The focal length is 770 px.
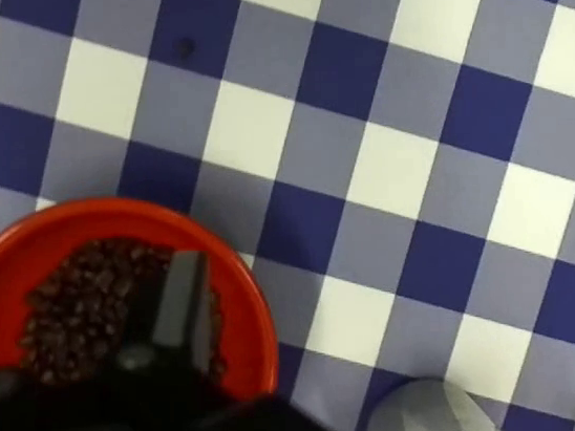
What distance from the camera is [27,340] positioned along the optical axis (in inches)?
16.32

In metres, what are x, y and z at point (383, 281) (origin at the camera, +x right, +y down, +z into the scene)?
(0.053, 0.037, 0.431)

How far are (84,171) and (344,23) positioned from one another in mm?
160

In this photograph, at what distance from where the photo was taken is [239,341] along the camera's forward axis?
40.5cm

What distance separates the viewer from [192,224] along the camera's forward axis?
14.43 inches

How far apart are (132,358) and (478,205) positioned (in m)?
0.34

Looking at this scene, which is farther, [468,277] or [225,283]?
[468,277]

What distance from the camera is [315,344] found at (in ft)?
1.43

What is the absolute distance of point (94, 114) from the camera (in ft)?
1.33

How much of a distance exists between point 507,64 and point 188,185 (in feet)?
0.60

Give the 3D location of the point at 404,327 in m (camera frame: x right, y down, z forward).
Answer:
(0.066, 0.063, 0.436)

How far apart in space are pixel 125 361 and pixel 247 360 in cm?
29.3

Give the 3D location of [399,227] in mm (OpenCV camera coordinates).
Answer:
(61, 6, 425)

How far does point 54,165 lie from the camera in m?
0.41

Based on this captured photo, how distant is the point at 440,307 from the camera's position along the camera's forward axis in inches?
17.13

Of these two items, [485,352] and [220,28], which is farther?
[485,352]

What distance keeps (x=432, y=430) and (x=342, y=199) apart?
127 mm

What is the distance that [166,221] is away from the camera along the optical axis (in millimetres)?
365

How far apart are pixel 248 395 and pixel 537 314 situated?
0.557 ft

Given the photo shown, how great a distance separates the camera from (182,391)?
0.11m

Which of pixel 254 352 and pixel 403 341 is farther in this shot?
pixel 403 341
